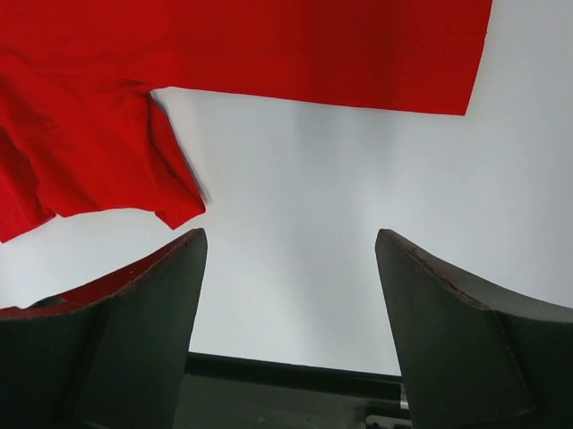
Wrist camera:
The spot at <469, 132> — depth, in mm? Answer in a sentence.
The spot at <469, 132> is at a depth of 215 mm.

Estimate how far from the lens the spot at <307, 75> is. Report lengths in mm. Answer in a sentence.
In this image, the depth of the spot at <307, 75> is roughly 224 mm.

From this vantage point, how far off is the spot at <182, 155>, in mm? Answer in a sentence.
From the lens, the spot at <182, 155> is about 274 mm away.

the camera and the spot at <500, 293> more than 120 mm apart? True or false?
false

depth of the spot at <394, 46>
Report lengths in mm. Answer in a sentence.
The spot at <394, 46> sits 207 mm from the camera.

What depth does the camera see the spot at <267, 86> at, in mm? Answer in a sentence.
From where the picture was taken, the spot at <267, 86> is about 233 mm away.

